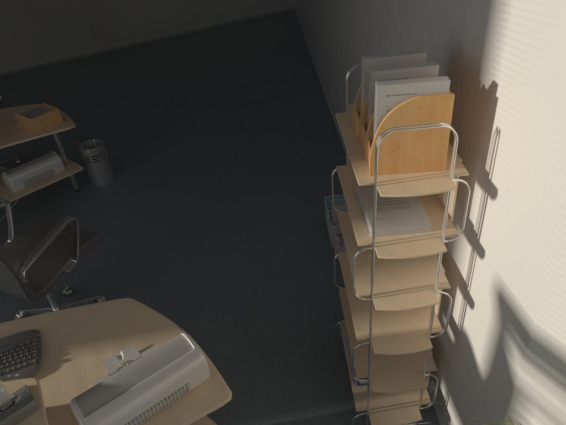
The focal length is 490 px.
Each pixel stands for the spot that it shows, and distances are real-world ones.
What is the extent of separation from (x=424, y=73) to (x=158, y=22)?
24.7 feet

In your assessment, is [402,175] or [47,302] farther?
[47,302]

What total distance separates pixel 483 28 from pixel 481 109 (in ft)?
0.81

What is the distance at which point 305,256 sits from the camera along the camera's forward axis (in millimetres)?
3403

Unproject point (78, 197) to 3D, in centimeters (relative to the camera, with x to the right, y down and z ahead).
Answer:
(-179, -13, 429)

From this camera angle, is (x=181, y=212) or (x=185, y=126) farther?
(x=185, y=126)

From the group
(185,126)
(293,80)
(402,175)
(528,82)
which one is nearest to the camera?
(528,82)

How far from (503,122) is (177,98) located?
5.08 metres

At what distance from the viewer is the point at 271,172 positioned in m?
4.37

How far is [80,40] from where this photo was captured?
25.1 ft

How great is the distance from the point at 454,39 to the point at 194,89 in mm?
4842

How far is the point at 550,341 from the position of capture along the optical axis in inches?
53.2

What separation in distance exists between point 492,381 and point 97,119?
5159mm

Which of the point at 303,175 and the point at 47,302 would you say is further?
the point at 303,175

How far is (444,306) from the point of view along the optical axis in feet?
7.11

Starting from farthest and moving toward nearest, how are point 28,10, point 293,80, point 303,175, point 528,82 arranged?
point 28,10, point 293,80, point 303,175, point 528,82

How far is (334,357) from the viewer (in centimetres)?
269

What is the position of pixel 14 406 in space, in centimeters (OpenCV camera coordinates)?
(-83, 60, 151)

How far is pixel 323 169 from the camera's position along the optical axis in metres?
4.35

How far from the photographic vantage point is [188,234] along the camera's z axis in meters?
3.72

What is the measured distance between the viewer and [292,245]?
3.51 metres

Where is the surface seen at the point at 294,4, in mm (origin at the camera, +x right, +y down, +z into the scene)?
(213, -3898, 9206)

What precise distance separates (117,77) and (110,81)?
167mm
